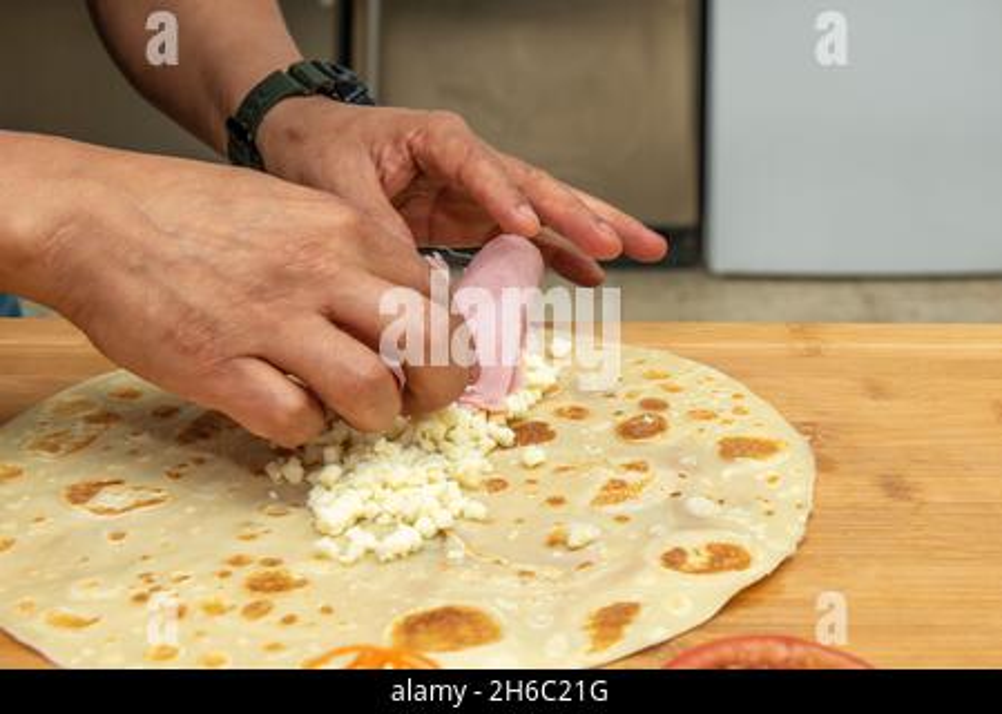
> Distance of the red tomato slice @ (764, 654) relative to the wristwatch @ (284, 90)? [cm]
35.9 centimeters.
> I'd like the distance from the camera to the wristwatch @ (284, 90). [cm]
86.4 centimeters.
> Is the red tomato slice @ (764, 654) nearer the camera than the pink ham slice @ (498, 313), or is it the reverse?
The red tomato slice.
